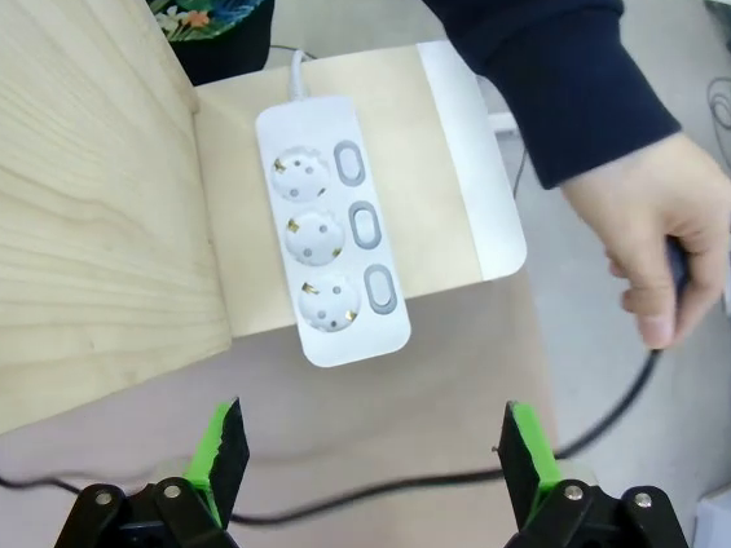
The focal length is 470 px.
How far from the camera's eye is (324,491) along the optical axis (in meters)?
0.367

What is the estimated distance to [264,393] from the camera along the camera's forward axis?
37.0cm

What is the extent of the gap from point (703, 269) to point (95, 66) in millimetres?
275

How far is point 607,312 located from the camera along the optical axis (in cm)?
135.4

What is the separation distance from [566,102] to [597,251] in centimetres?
136.5

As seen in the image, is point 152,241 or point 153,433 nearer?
point 152,241

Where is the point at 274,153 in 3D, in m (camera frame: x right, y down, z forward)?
(-0.059, -0.080, 0.298)

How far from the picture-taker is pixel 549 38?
6.58 inches

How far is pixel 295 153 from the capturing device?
298 mm

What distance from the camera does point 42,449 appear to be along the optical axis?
34.6cm

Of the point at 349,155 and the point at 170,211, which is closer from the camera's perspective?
the point at 170,211

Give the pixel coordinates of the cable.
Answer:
(368,493)

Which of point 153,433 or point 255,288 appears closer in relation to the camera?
point 255,288

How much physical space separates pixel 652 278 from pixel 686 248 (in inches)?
1.08

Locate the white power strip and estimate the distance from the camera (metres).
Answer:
[329, 248], 0.293 metres

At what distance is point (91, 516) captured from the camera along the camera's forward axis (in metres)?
0.077

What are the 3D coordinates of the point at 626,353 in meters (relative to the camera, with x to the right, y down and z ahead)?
(0.850, 0.254, 1.348)

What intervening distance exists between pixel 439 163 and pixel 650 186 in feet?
0.641

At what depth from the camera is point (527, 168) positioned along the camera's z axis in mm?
1375
